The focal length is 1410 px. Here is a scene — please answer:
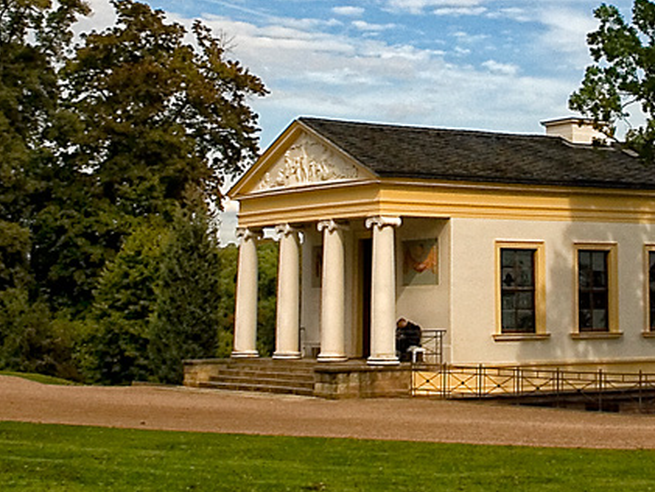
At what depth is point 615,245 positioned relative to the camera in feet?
118

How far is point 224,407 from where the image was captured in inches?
1117

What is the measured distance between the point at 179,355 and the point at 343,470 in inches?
939

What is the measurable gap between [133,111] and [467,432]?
28.3m

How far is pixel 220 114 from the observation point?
50328 mm

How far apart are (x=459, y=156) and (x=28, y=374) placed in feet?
48.4

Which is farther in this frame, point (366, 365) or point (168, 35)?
point (168, 35)

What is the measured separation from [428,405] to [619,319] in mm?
8545

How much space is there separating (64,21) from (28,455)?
3547 centimetres

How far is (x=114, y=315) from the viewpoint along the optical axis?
4476cm

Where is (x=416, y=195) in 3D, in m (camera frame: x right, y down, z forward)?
(2.06, -1.18, 32.89)

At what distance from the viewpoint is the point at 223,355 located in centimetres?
4116

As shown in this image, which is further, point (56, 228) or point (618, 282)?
point (56, 228)

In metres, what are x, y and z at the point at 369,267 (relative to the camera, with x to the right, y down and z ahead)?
(1.09, 0.54, 36.80)

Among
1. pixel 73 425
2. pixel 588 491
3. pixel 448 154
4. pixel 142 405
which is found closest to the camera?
pixel 588 491

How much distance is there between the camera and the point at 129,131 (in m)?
48.7

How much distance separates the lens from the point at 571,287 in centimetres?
3527

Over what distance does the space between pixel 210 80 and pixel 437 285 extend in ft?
62.3

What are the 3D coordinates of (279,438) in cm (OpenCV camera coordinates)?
(-73, 288, 2125)

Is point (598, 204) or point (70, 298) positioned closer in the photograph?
point (598, 204)

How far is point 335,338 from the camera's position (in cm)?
3359

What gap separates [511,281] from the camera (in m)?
34.5

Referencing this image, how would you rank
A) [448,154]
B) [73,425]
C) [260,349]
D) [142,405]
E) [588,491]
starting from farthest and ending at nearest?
1. [260,349]
2. [448,154]
3. [142,405]
4. [73,425]
5. [588,491]
